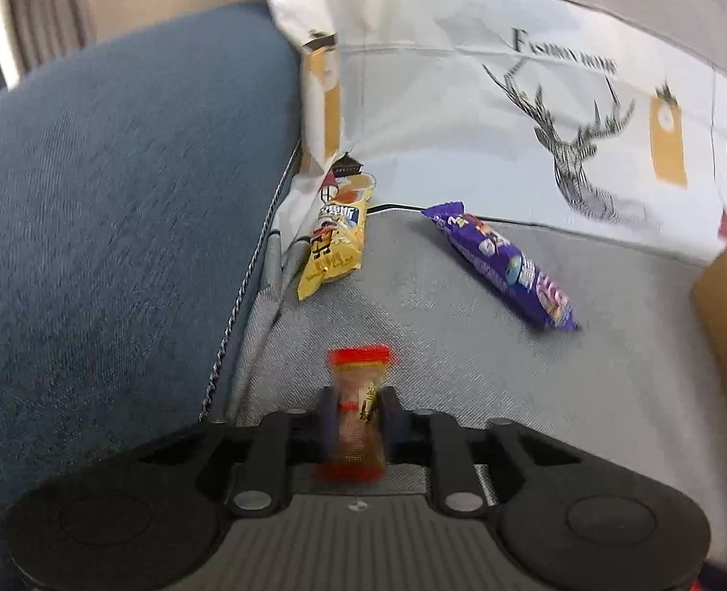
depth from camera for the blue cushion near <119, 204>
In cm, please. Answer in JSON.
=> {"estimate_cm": 8.6}
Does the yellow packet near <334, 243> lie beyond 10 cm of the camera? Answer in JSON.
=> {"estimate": true}
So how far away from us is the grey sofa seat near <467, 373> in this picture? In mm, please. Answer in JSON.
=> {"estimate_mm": 177}
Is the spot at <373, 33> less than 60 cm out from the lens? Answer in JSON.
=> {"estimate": true}
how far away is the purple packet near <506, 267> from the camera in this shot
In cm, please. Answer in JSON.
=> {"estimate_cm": 19.9}
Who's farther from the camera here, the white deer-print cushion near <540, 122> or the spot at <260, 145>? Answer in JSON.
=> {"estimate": "white deer-print cushion near <540, 122>"}
